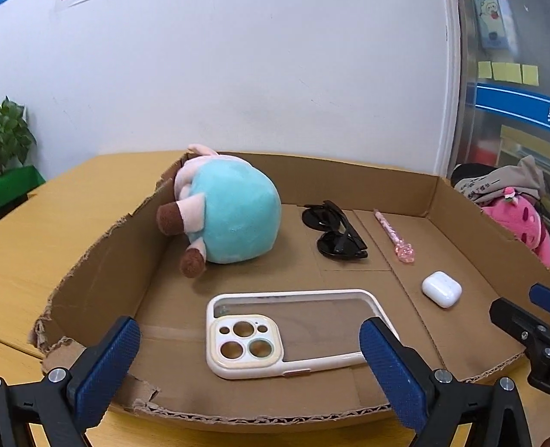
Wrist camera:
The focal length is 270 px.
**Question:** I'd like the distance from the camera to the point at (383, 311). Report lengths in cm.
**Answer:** 21.0 centimeters

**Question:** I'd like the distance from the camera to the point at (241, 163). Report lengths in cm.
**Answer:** 24.8 centimeters

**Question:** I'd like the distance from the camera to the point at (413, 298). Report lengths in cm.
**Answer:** 24.2 centimeters

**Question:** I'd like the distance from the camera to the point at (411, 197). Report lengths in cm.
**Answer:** 43.1 centimeters

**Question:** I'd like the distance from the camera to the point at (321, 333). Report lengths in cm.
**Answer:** 19.4 centimeters

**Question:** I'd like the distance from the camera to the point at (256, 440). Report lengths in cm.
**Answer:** 11.7 centimeters

